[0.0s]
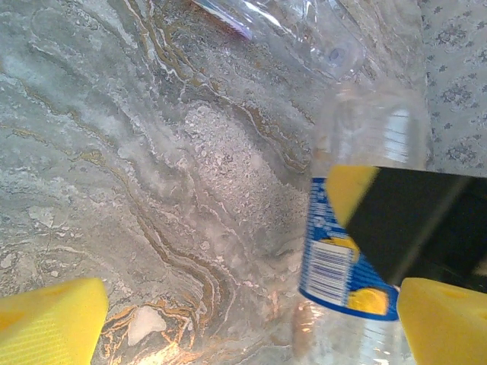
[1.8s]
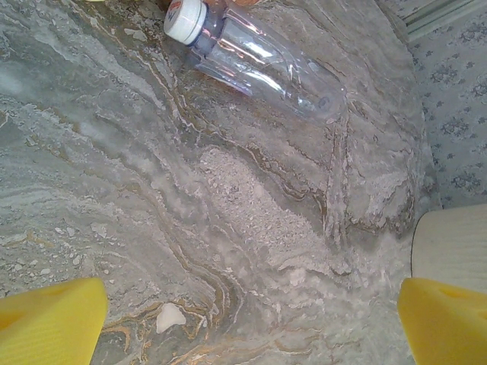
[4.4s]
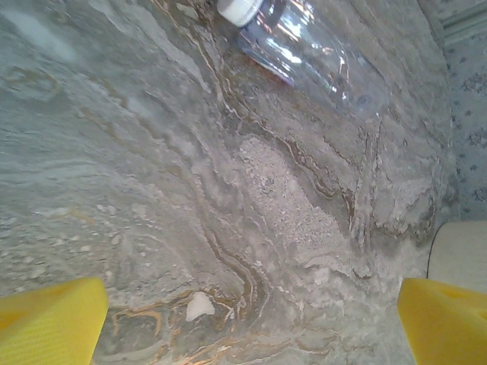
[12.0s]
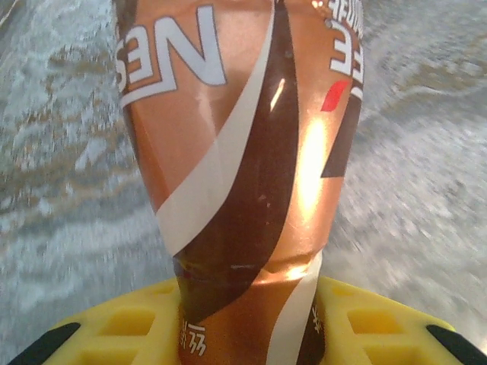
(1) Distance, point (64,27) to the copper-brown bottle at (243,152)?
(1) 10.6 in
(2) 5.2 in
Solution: (2)
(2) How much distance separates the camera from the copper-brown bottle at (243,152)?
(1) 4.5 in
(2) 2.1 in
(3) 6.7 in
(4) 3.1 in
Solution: (2)
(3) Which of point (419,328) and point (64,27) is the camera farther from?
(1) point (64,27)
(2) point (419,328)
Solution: (1)
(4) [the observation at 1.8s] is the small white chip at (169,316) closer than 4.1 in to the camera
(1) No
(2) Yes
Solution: (1)
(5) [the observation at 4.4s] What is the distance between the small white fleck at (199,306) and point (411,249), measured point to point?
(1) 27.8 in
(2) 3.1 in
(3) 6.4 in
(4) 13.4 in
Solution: (4)
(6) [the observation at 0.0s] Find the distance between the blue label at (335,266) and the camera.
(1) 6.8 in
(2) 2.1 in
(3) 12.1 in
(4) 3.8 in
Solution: (1)
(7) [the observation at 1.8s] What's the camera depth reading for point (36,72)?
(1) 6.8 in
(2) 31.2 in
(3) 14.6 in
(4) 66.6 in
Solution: (1)
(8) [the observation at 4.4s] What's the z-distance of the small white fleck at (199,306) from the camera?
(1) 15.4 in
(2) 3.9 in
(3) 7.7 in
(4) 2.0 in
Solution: (3)
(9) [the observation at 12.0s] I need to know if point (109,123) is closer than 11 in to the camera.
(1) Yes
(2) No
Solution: (1)
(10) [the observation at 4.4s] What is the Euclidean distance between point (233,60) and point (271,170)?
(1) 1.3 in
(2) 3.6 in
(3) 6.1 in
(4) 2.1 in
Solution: (2)
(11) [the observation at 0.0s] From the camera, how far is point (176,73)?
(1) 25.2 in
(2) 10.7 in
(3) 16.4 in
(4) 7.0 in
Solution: (4)
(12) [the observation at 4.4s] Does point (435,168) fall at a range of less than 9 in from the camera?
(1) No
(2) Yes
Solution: (1)
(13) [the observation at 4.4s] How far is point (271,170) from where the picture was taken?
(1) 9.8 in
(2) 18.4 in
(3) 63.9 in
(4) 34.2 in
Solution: (1)
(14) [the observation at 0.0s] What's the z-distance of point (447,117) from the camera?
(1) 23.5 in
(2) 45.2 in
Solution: (1)
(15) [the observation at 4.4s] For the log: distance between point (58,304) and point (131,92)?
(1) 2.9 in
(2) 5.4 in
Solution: (2)
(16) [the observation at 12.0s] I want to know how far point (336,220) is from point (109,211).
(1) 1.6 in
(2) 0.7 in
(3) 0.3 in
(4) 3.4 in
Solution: (4)
